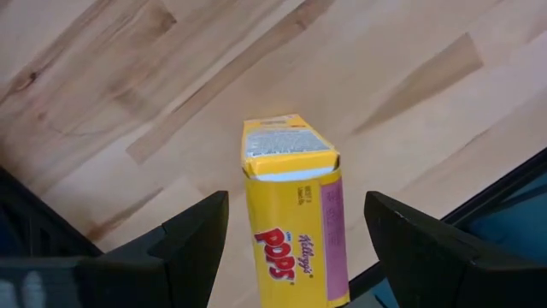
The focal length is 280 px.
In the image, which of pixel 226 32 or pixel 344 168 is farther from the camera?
pixel 344 168

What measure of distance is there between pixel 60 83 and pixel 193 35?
0.105m

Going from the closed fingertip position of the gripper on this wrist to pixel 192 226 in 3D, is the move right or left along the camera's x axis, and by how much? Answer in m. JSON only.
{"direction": "left", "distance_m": 0.032}

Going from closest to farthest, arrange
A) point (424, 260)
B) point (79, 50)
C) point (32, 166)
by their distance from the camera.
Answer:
point (424, 260) → point (79, 50) → point (32, 166)

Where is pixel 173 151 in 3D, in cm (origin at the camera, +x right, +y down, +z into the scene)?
(-8.2, -0.4, 22.4)

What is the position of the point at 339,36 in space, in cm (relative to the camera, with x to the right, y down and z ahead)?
(4.9, -9.1, 20.9)

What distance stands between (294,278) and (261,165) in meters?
0.049

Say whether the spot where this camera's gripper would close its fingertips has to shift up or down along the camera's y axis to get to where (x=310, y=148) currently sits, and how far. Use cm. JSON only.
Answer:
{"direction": "up", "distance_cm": 2.2}

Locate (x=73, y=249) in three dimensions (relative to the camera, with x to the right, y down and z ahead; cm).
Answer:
(-16.8, 7.8, 22.8)

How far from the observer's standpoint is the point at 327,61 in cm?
21.4

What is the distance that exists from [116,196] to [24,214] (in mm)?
65

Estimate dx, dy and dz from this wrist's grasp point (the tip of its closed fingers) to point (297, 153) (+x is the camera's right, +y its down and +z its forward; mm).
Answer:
(-2, -20, 0)

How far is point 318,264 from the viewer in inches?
4.45

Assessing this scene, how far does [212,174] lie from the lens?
0.233 m

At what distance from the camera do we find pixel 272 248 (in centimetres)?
11.1

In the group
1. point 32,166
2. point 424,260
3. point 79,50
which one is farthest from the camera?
point 32,166

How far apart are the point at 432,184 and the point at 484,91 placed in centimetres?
8.9

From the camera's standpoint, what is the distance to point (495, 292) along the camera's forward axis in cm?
5.1

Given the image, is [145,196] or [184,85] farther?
[145,196]

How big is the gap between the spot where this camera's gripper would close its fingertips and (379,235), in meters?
0.031

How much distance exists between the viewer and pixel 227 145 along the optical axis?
227 mm

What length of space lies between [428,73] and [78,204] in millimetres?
310

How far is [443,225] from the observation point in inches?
3.00

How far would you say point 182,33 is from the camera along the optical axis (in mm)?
200

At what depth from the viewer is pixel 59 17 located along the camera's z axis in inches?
7.49

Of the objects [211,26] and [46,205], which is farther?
[46,205]

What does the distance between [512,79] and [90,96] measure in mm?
340
